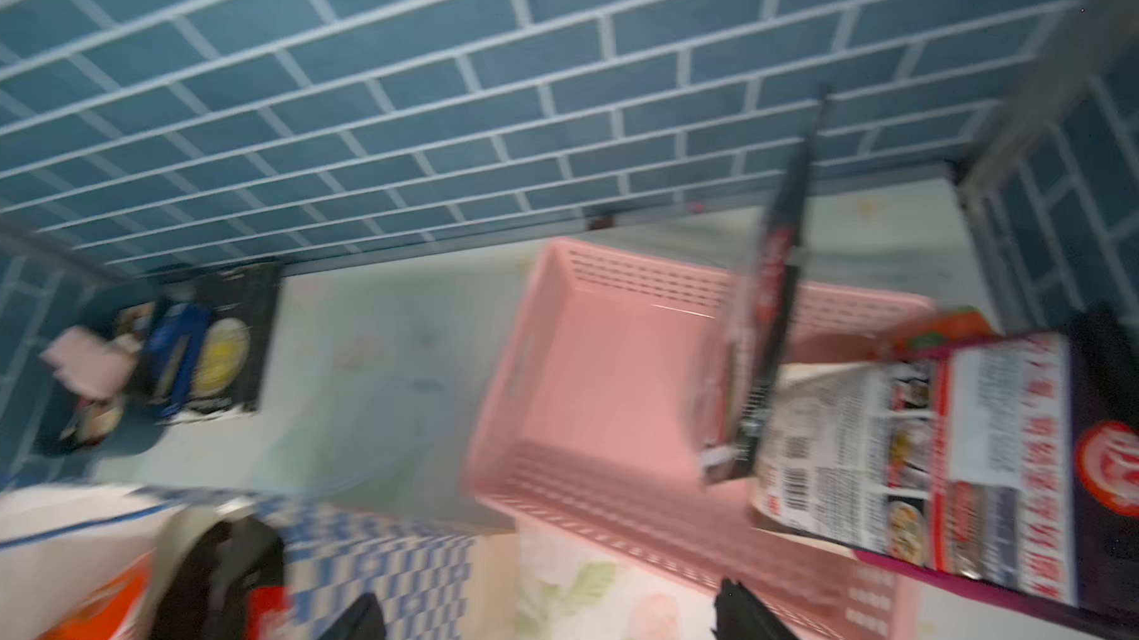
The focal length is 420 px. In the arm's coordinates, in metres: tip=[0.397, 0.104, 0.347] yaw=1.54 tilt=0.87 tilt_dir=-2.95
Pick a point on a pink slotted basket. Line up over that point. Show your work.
Pink slotted basket: pixel (583, 454)
Where the gripper would land: (627, 566)
Gap right in the image ≈ -0.045 m
Gap up in the image ≈ 0.097 m
Image right, in the arm's axes = (cos(yaw), sin(yaw)) = (cos(1.54), sin(1.54)) = (0.031, 1.000)
Image up, in the arm's axes = (-sin(yaw), cos(yaw)) = (-1.000, 0.031)
Move = gap right * image right + gap up * image up = -0.045 * (0.031, 1.000) + 0.097 * (-1.000, 0.031) = (-0.098, -0.042) m
Target = tip + move = (0.397, 0.104) + (-0.098, -0.042) = (0.299, 0.062) m
Length of the move = sqrt((-0.098)^2 + (-0.042)^2) = 0.107 m
Lined up before moving (within 0.02 m)? 0.107 >= 0.02, so no
